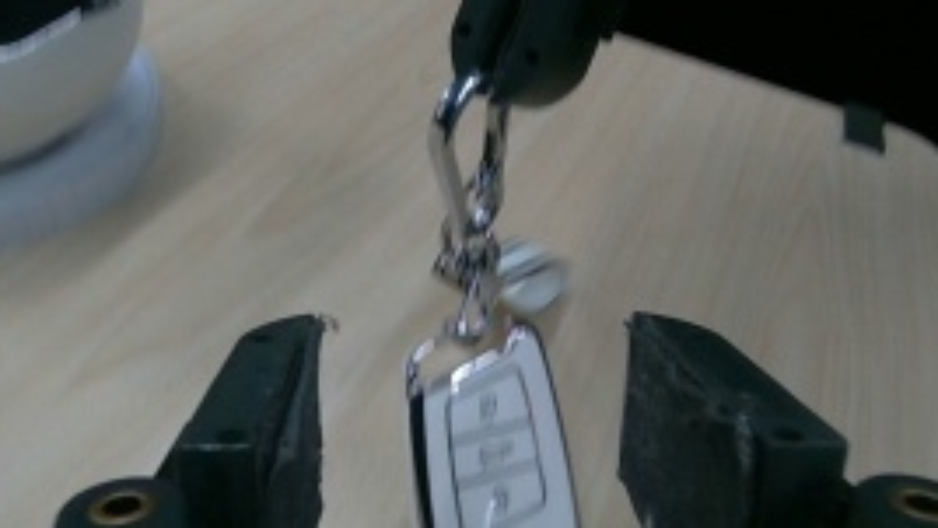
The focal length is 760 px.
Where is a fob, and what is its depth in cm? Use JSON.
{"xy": [491, 480], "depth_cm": 18.4}
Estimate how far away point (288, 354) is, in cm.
9.0
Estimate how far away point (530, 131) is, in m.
0.35
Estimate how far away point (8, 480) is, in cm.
19.5
